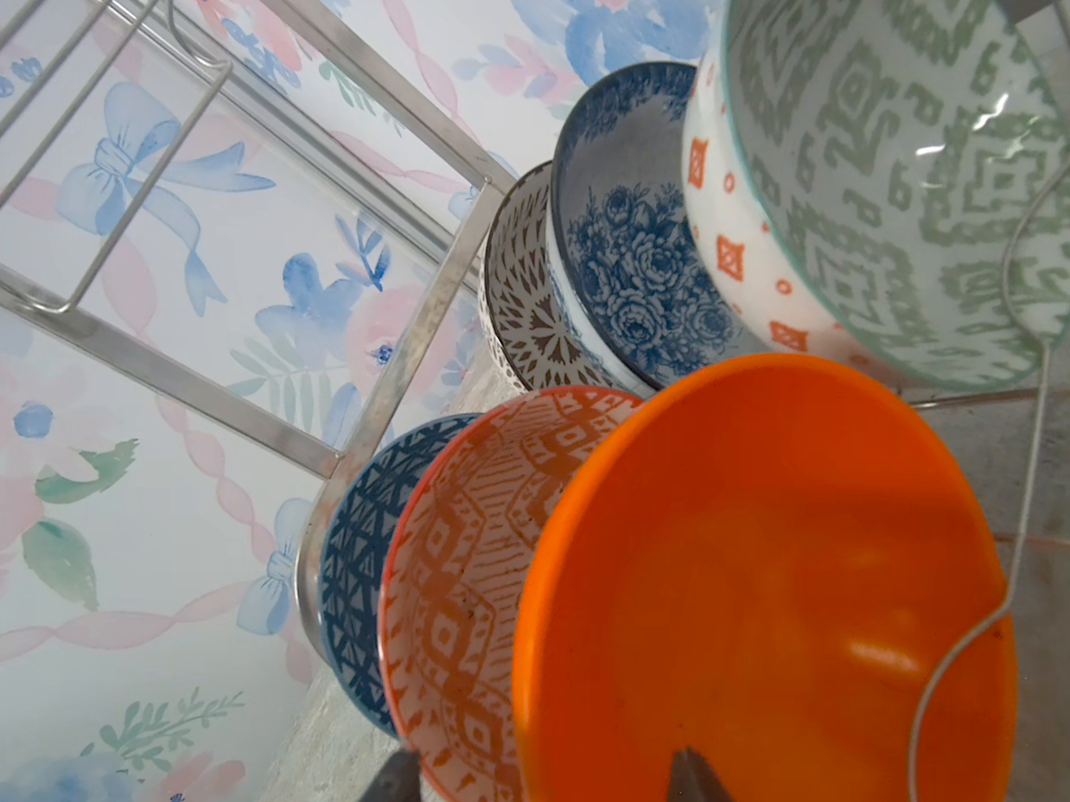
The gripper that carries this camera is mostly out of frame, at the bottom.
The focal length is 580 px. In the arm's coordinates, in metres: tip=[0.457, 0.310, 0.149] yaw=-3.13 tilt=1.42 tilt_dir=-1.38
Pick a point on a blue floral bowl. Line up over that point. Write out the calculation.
Blue floral bowl: pixel (371, 508)
Spot straight below the gripper: (554, 785)
Gap right in the image ≈ -0.077 m
Gap up in the image ≈ 0.104 m
Image right, in the arm's axes = (cos(yaw), sin(yaw)) = (cos(-3.13), sin(-3.13)) = (-1.000, -0.012)
Image up, in the arm's axes = (-sin(yaw), cos(yaw)) = (0.012, -1.000)
Move = gap right × image right + gap up × image up = -0.077 × (-1.000, -0.012) + 0.104 × (0.012, -1.000) = (0.078, -0.103) m
Goal = tip + move = (0.457, 0.310) + (0.078, -0.103) = (0.535, 0.207) m
Length of the move = √(0.078² + (-0.103)²) = 0.129 m
Lined up already (within 0.02 m)? 0.129 ≥ 0.02, so no
